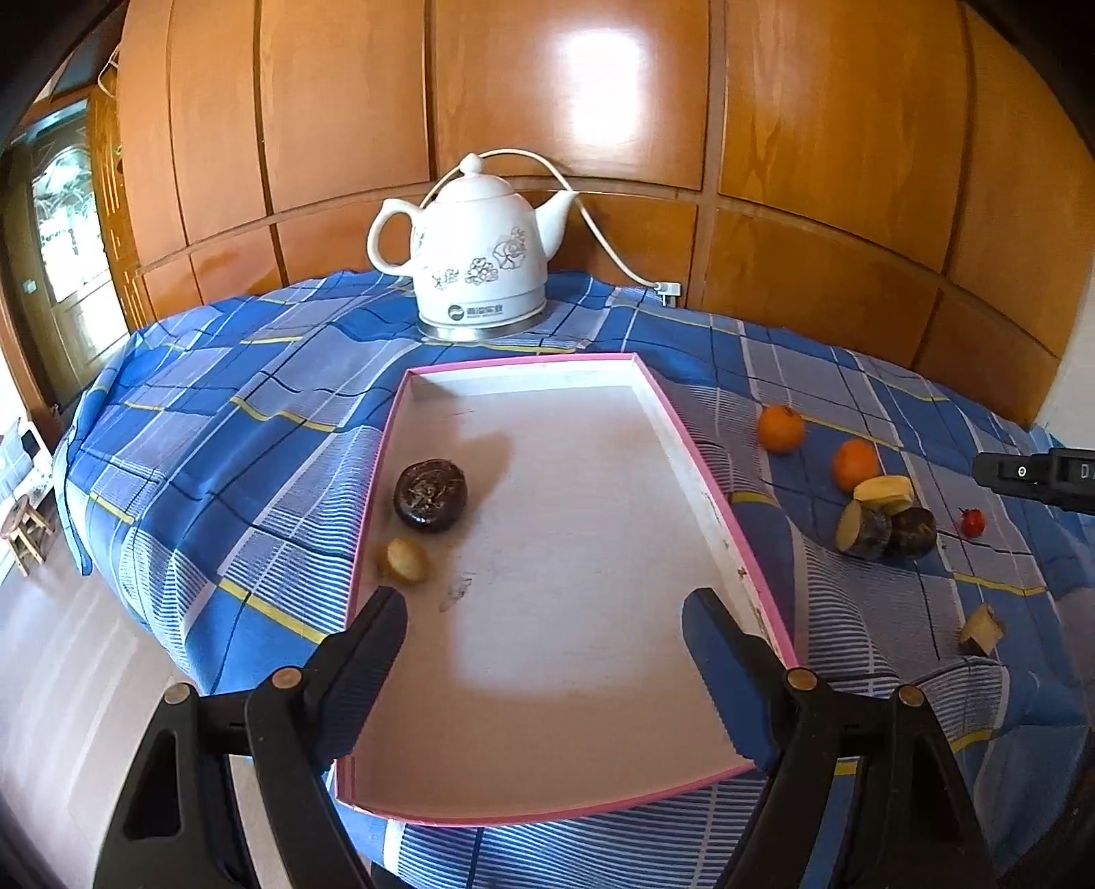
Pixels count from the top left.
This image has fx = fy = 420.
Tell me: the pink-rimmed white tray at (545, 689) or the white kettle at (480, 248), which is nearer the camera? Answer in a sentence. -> Between the pink-rimmed white tray at (545, 689) and the white kettle at (480, 248), the one more in the foreground is the pink-rimmed white tray.
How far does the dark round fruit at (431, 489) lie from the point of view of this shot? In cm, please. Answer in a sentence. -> The range from the camera to the dark round fruit at (431, 489) is 22.6 cm.
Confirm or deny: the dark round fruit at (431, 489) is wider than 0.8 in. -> Yes.
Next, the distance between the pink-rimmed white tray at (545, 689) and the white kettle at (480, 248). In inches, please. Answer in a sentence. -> The Euclidean distance from the pink-rimmed white tray at (545, 689) to the white kettle at (480, 248) measures 14.7 in.
